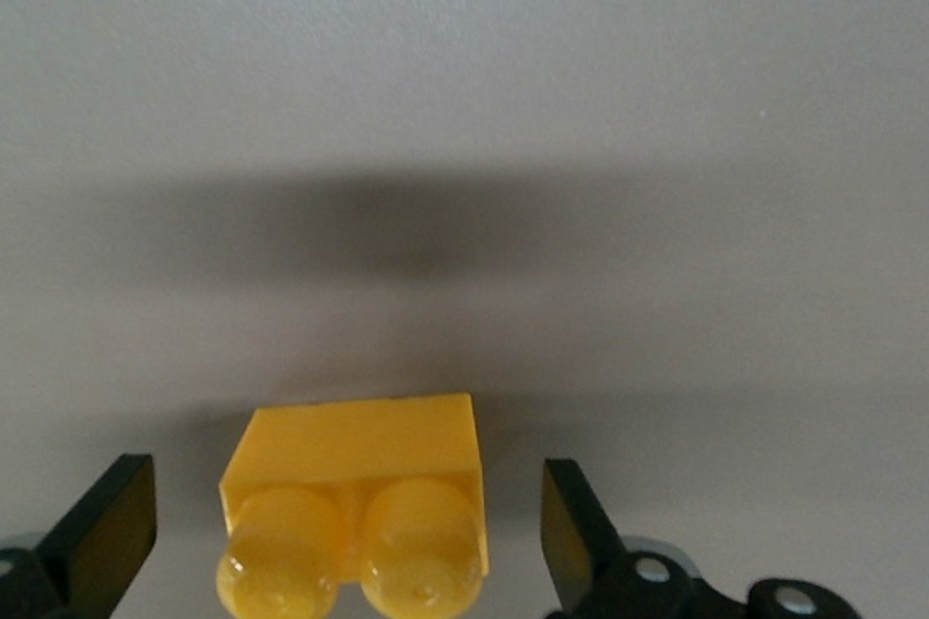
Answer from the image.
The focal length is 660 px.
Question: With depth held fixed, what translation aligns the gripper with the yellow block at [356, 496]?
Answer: 0.2 cm to the right / 0.1 cm down

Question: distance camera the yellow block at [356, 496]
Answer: roughly 15.3 cm

